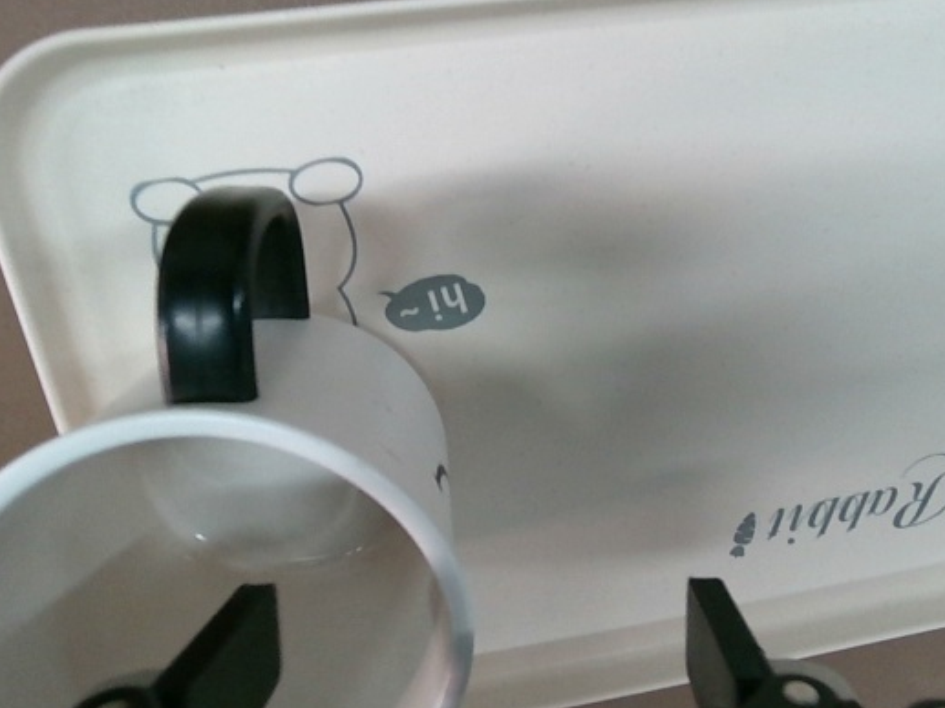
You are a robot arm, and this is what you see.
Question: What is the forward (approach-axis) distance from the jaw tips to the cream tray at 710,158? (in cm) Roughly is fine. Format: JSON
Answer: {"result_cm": 5}

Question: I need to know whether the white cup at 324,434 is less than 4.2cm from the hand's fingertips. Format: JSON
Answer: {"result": false}

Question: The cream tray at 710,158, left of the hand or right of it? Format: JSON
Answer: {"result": "right"}

